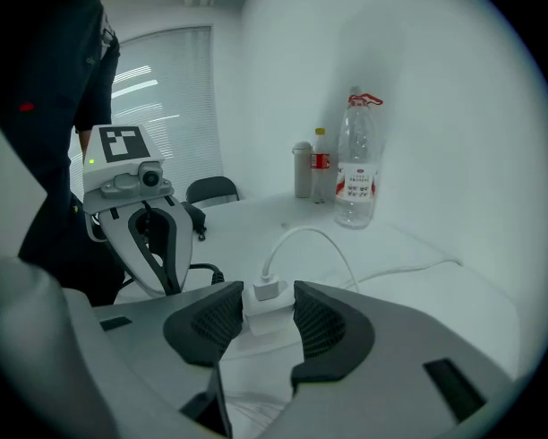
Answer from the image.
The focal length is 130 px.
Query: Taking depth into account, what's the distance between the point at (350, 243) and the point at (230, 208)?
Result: Approximately 40.5 centimetres
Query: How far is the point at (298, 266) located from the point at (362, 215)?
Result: Approximately 20.4 centimetres
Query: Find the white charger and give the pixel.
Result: (266, 304)
